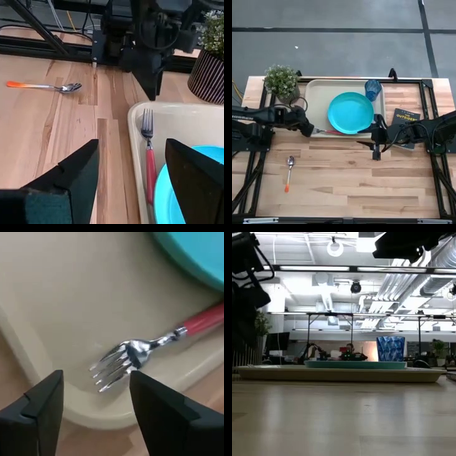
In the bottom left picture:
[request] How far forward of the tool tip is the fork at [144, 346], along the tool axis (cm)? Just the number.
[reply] 7.2
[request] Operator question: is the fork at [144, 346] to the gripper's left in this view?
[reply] No
